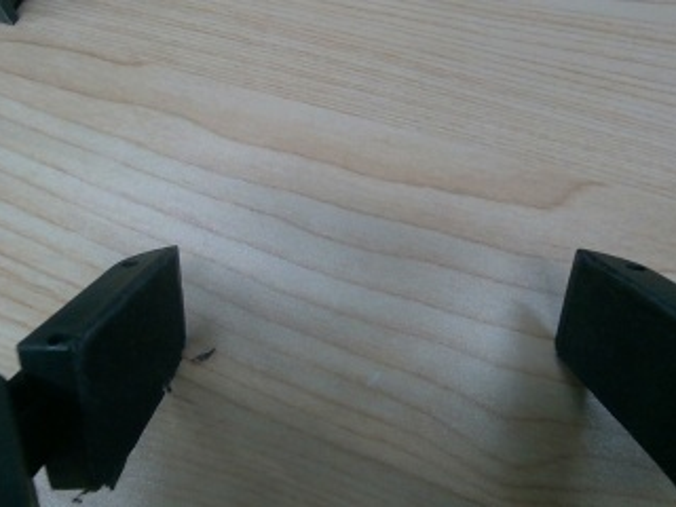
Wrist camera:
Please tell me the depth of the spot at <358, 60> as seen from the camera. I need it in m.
That's 0.147 m.
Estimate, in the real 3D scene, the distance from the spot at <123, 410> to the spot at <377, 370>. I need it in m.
It comes to 0.059 m.
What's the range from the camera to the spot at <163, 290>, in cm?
Its depth is about 8.4 cm.
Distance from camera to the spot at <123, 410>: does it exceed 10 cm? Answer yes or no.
no
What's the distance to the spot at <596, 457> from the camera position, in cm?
That's 10.3 cm.
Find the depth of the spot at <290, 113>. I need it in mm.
It's 139 mm away.
